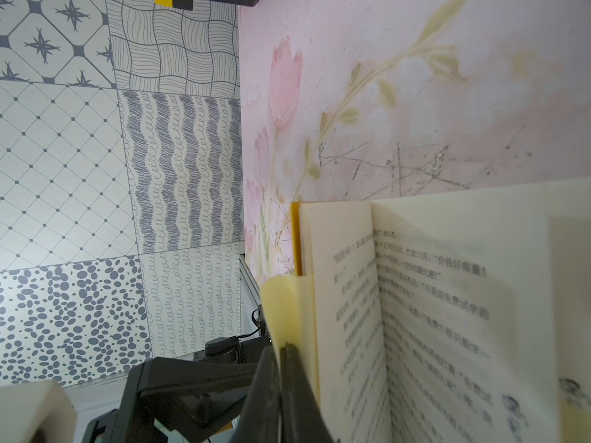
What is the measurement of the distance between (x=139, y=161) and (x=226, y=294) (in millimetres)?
416

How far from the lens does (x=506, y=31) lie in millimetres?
122

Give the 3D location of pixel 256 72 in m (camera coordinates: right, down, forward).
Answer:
(-0.073, -0.253, 0.441)

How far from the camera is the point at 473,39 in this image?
0.134 meters

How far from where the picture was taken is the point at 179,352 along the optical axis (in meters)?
0.730

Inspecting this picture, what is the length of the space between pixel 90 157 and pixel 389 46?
0.605 m

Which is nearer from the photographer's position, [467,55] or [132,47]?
[467,55]

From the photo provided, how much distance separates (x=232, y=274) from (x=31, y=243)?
1.513 ft

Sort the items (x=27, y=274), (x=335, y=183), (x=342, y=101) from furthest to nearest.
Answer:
(x=27, y=274) > (x=335, y=183) > (x=342, y=101)

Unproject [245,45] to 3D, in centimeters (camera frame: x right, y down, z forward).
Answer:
(-10.4, -33.3, 49.0)

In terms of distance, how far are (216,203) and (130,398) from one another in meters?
0.556

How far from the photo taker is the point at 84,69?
46.0 cm

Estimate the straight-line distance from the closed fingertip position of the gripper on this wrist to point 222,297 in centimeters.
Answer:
69.8

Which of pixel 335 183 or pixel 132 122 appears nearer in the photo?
pixel 335 183

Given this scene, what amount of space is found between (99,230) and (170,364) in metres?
0.554

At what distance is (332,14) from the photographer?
23.4 centimetres

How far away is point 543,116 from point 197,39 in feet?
2.070

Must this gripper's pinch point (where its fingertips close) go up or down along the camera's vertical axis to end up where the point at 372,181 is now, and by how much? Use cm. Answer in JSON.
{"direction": "up", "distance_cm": 7.9}

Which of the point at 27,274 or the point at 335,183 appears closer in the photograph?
the point at 335,183

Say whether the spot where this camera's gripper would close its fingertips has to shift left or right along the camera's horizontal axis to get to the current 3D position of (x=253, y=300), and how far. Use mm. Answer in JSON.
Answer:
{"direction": "left", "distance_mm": 98}

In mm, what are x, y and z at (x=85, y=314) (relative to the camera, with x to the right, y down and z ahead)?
(-526, 217, 585)

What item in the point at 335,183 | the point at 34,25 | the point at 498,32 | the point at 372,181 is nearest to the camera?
the point at 498,32

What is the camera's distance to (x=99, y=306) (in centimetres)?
59.3

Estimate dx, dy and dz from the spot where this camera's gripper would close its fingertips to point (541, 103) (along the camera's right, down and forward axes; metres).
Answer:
(0.112, -0.096, 0.018)

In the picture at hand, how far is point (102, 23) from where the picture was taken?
45.5cm

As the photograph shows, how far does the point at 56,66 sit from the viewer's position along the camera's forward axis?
440mm

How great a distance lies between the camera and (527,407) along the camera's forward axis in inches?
3.32
